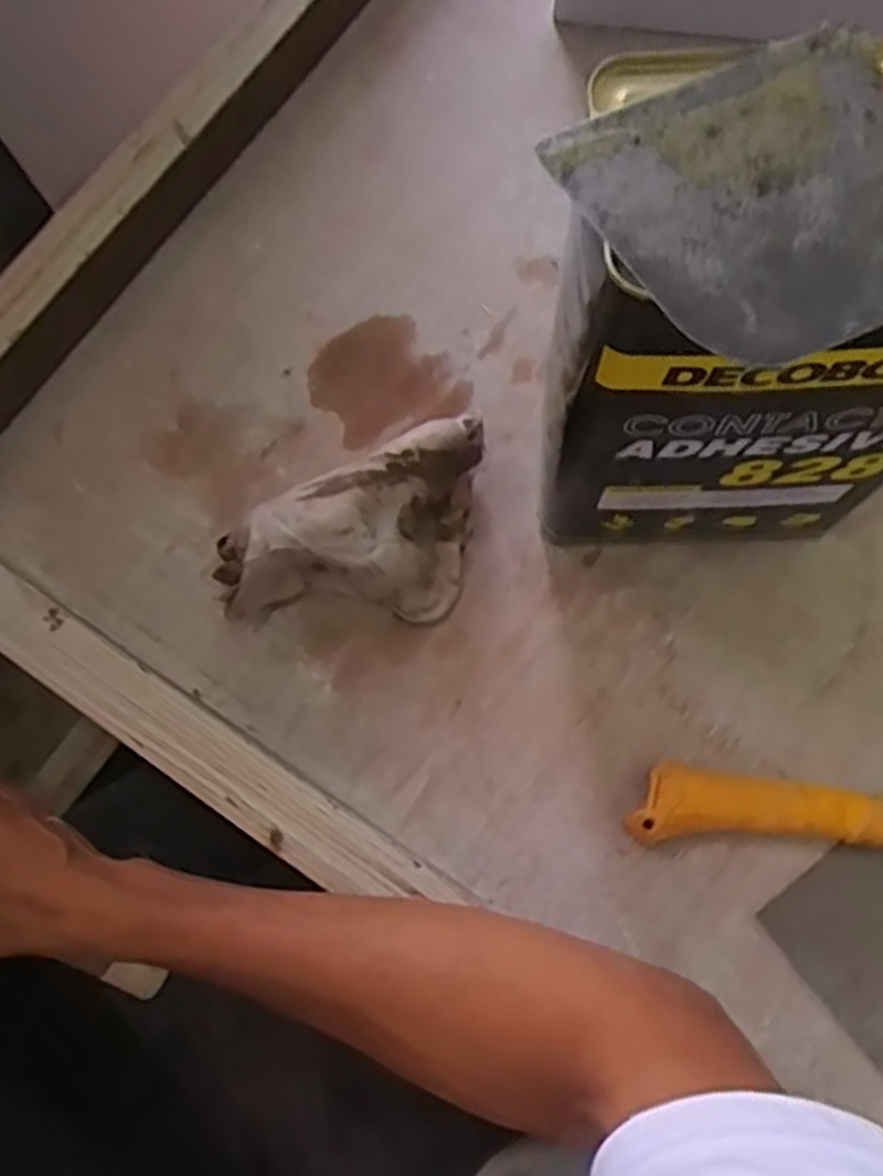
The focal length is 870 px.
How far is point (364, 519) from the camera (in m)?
0.428
